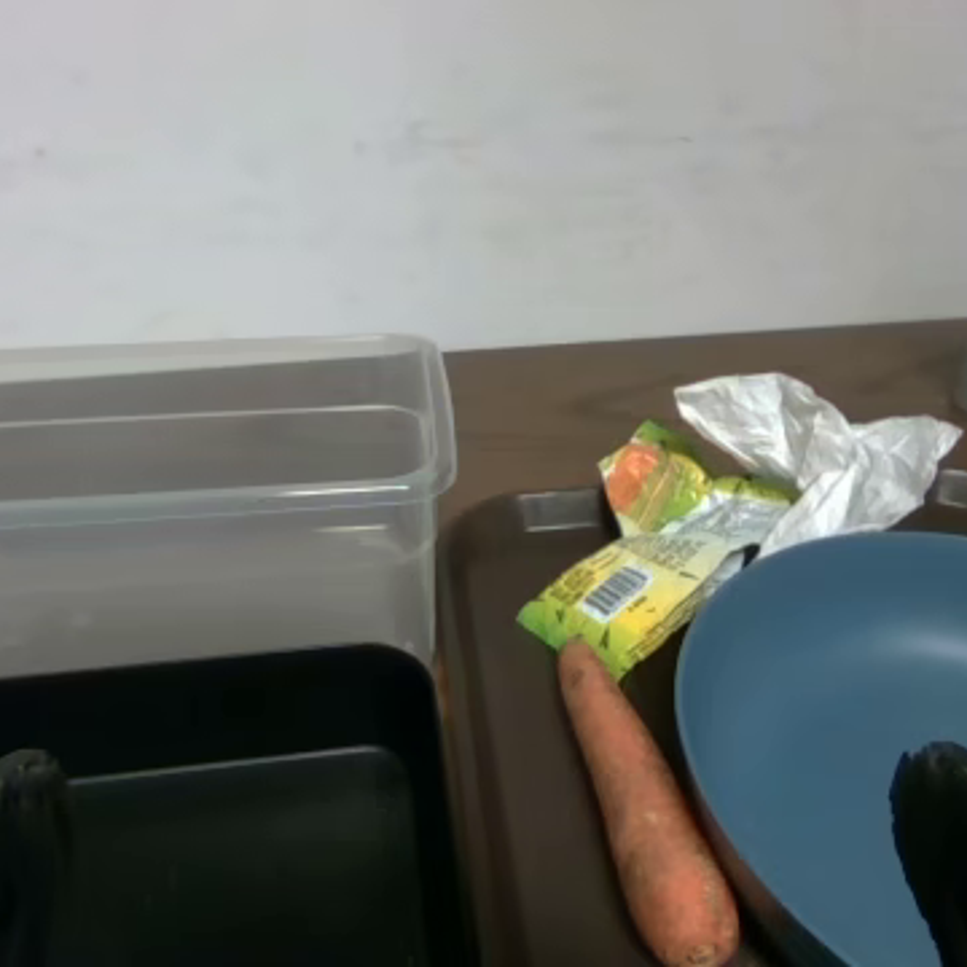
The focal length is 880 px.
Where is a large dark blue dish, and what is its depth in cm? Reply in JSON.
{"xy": [890, 643], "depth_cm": 33.2}
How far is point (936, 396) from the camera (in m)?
0.56
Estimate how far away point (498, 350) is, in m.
0.62
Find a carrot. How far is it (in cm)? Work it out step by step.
Location: (670, 871)
Endpoints: (604, 818), (677, 789)
Size in the image = √((677 - 604)² + (818 - 789)²) = 79 px
Physical size ≈ 2.3 cm
Distance from the camera = focal length · physical size / size in the image = 880 · 2.3 / 79 = 25.6 cm
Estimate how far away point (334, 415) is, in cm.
39.2
